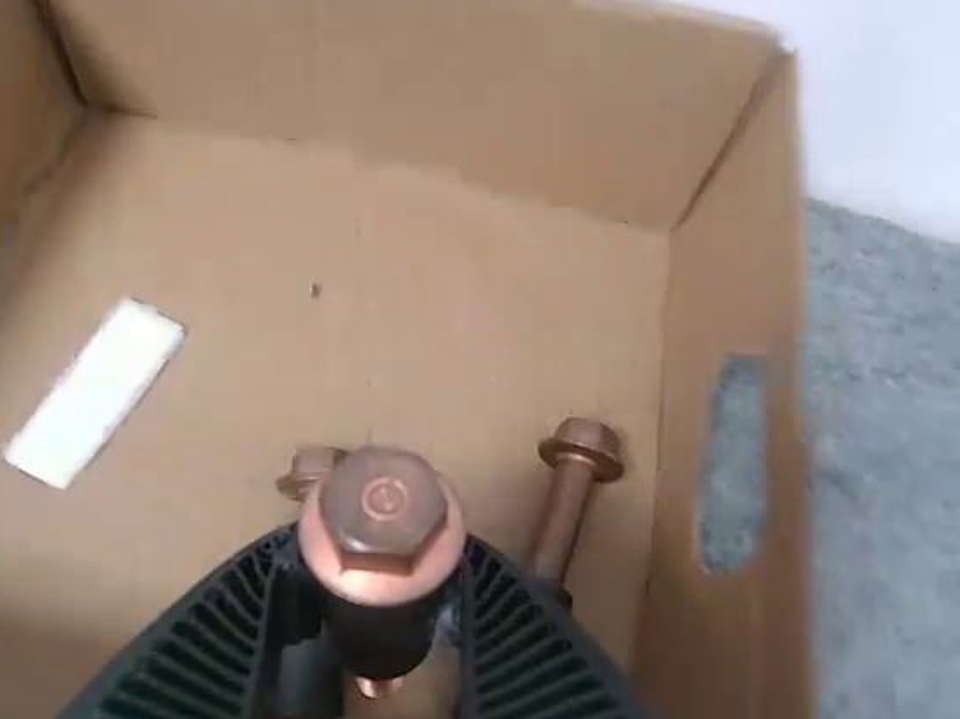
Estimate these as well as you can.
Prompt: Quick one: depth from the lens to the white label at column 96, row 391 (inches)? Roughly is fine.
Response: It's about 8 in away.

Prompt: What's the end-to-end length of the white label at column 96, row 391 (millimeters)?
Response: Approximately 52 mm.

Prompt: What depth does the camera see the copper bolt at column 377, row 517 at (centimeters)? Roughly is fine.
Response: Approximately 10 cm.

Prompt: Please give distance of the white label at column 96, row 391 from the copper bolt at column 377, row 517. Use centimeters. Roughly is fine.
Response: I'd say 12 cm.

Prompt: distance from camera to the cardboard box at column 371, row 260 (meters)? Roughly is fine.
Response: The camera is 0.22 m from the cardboard box at column 371, row 260.

